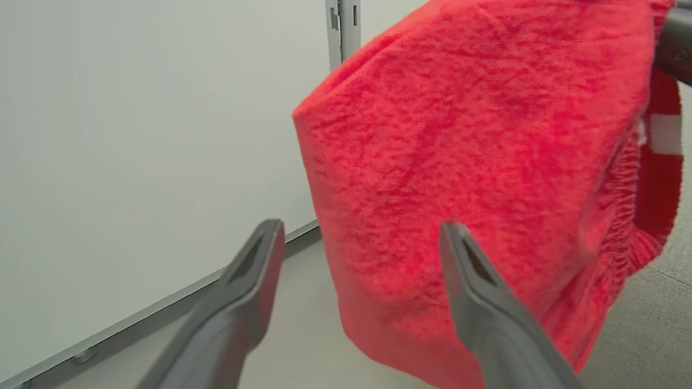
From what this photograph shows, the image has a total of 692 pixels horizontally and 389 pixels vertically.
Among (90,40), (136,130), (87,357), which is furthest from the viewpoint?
(87,357)

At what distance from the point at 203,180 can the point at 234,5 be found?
0.291 metres

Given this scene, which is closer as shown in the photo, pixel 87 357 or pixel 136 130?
pixel 136 130

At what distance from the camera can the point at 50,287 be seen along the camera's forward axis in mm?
589

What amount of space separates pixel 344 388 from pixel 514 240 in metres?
0.575

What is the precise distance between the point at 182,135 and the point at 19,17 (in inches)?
9.76

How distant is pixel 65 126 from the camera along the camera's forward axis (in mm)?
540

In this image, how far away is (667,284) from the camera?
362 millimetres

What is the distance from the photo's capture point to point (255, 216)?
80.5cm

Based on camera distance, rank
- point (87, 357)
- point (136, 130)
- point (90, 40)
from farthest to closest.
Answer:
point (87, 357) → point (136, 130) → point (90, 40)

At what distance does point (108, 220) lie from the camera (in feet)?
2.025

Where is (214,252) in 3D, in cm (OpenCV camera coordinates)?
(-26.3, 11.5, 77.2)

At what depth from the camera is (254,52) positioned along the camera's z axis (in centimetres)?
68.7

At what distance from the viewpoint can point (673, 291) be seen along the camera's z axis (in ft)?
1.172

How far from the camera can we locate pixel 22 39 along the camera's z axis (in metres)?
0.479

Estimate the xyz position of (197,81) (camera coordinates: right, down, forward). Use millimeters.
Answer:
(-236, -179, 641)

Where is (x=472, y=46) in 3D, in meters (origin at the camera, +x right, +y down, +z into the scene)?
(0.050, -0.058, 0.157)

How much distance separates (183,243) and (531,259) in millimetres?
690

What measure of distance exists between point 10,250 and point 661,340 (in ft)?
2.692

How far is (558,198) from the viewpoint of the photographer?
14.2 centimetres

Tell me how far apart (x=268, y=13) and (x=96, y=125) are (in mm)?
325

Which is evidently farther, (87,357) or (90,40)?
(87,357)

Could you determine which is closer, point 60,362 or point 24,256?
point 24,256
